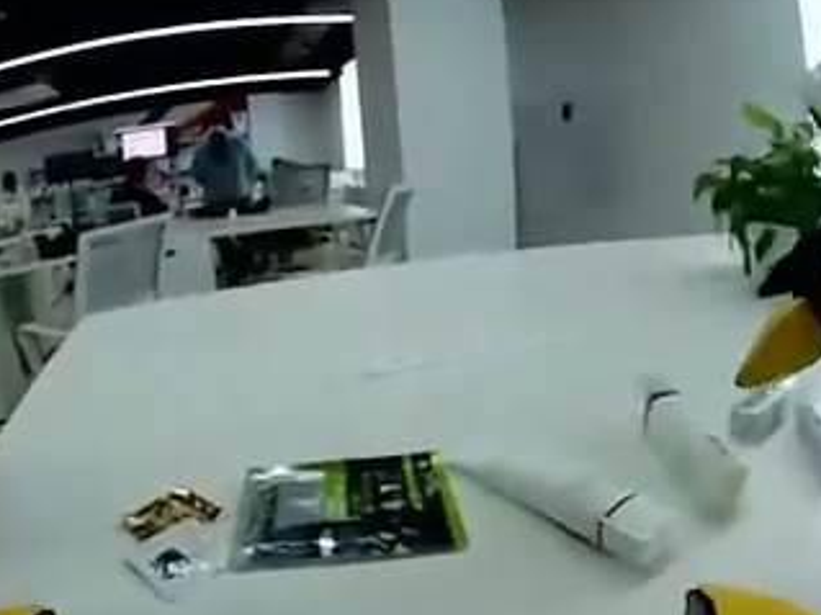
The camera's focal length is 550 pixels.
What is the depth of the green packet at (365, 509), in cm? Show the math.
True size ≈ 15.5 cm
Opposite edges: (241, 522), (454, 500)
Size in the image = sqrt((454 - 241)^2 + (522 - 500)^2) = 214 px
Distance from the camera = focal length * true size / size in the image = 550 * 15.5 / 214 = 39.8 cm
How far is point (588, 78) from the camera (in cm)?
315.4
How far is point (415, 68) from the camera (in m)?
2.817
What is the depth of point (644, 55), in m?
2.640
